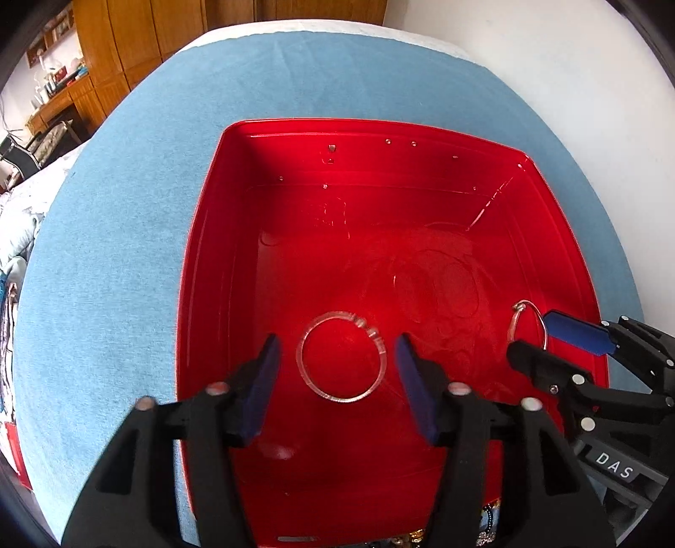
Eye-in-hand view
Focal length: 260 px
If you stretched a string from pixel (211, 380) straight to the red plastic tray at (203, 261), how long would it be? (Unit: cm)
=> 6.2 cm
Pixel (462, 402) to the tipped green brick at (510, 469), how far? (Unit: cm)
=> not in the image
